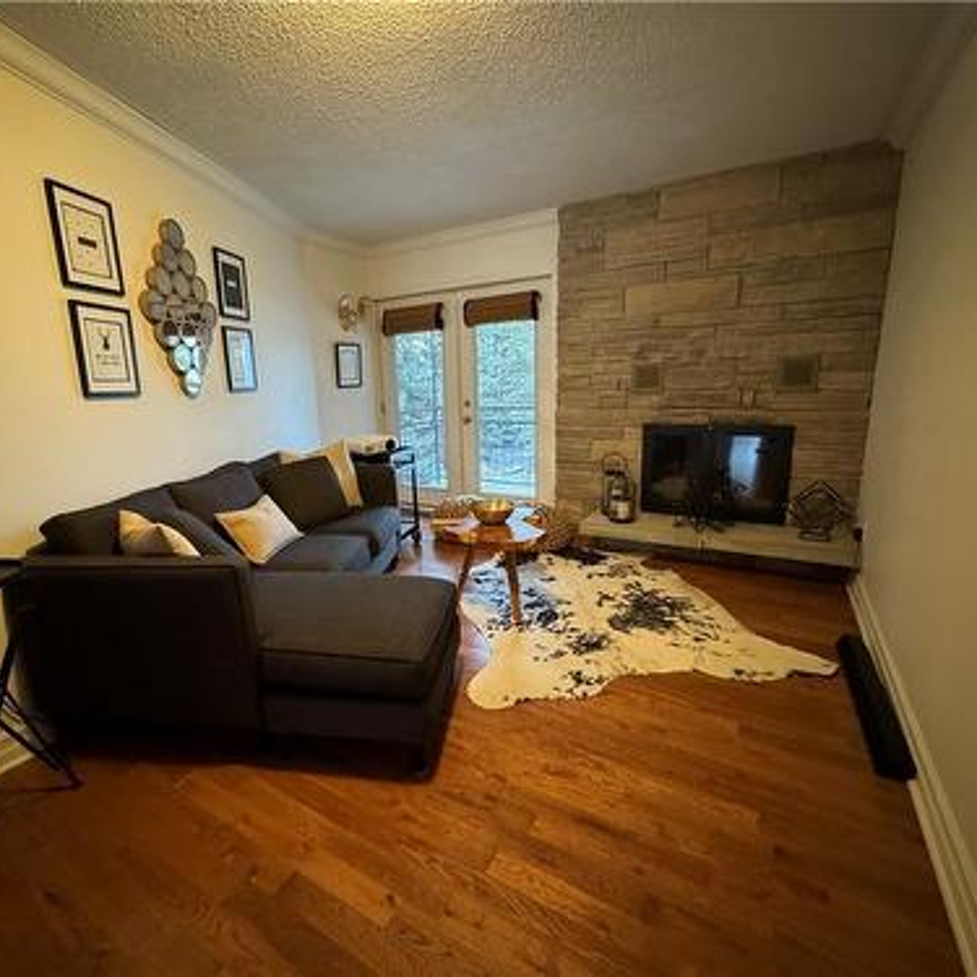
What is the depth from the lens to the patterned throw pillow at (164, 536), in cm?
179.5
